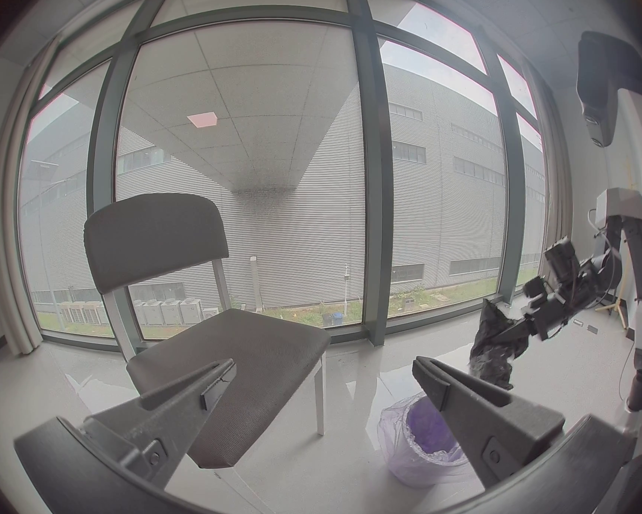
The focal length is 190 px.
[request] Which is the far one, the point at (286, 418) or the point at (468, 226)?
[reply] the point at (468, 226)
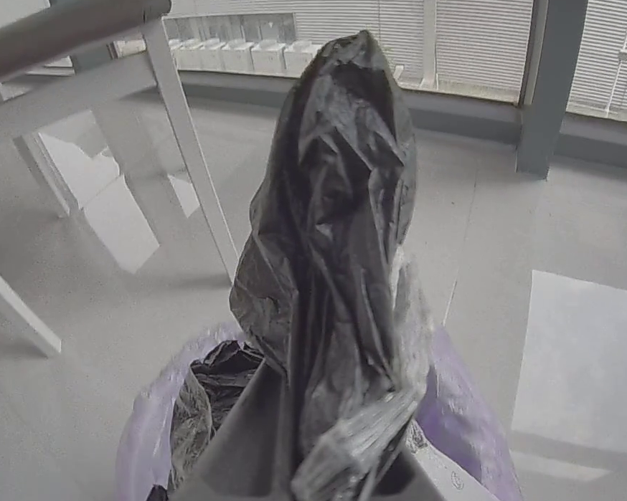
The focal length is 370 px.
[request] Which is the far one, the point at (31, 187) or the point at (597, 218)?
[reply] the point at (31, 187)
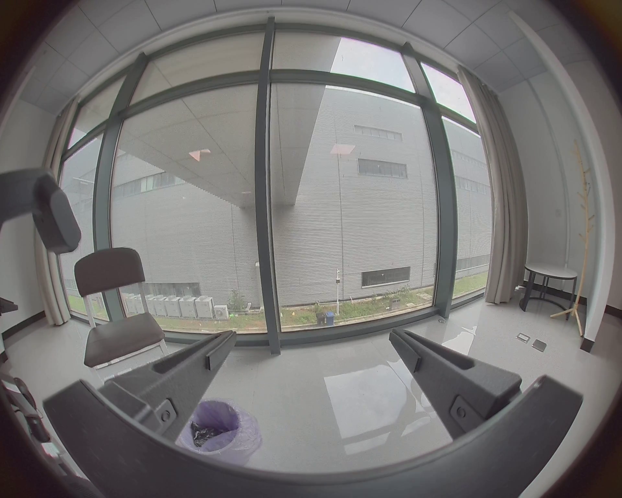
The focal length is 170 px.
[request] Which is the far one, the point at (300, 400) or the point at (338, 168)?
[reply] the point at (338, 168)
